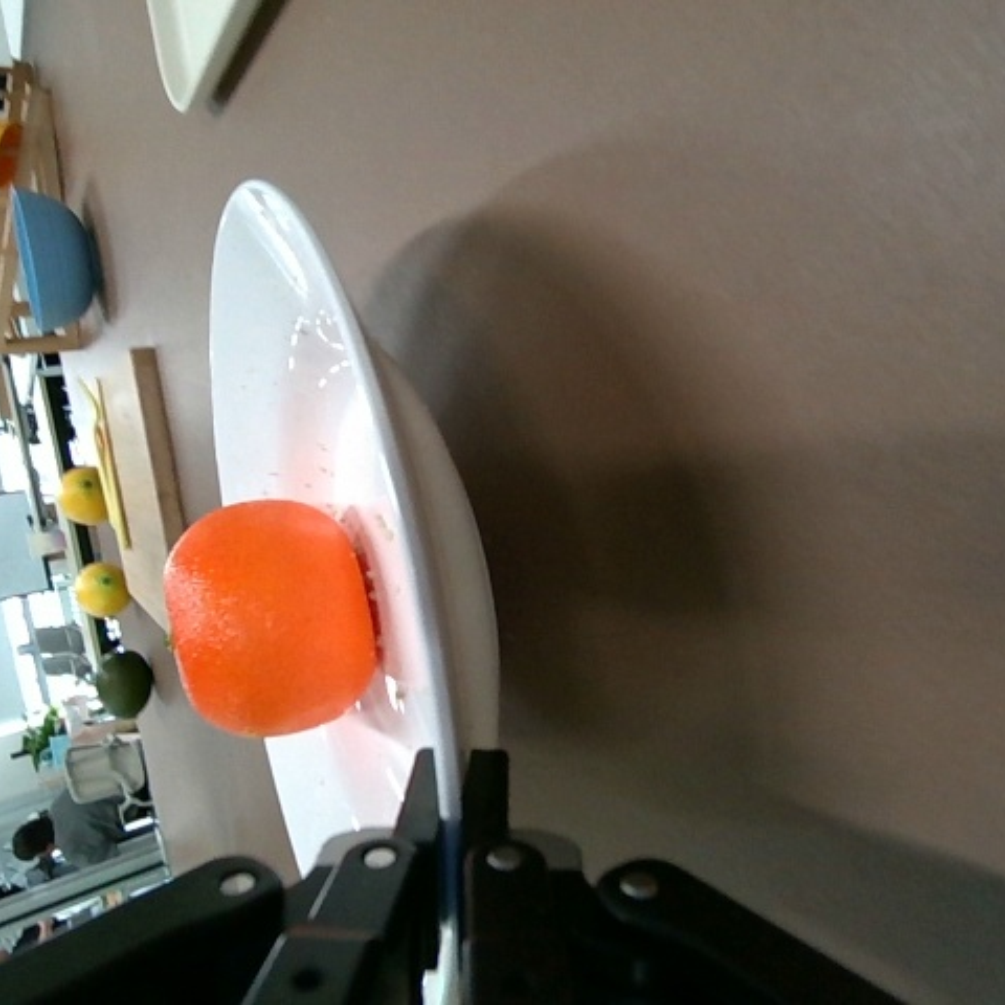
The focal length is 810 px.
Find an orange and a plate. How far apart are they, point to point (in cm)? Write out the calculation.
Orange: pixel (266, 587), depth ~ 21.8 cm
Plate: pixel (321, 423), depth ~ 25.1 cm
Gap across the image ~ 4.8 cm
Depth gap = 25.1 - 21.8 = 3.3 cm
Total distance = sqrt(gap across the image**2 + depth gap**2) = sqrt(4.8**2 + 3.3**2) = 5.8 cm
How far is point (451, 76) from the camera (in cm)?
20.9
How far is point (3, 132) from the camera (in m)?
0.834
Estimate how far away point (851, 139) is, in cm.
12.1
